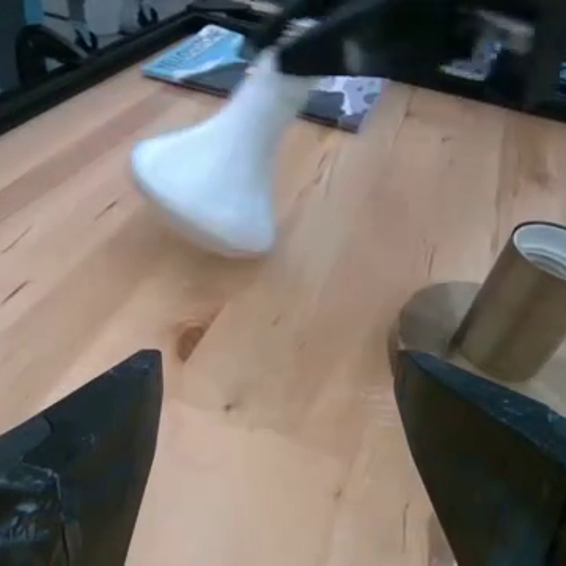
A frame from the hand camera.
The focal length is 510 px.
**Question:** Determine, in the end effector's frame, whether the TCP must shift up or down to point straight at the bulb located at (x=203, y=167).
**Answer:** Go up.

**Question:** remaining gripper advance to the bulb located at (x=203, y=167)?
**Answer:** It's 171 mm.

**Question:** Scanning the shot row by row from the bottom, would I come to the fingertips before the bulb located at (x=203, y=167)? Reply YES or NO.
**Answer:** YES.

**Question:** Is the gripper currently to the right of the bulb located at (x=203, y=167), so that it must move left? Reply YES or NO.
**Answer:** YES

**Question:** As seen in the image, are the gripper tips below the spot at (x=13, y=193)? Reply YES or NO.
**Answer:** YES.

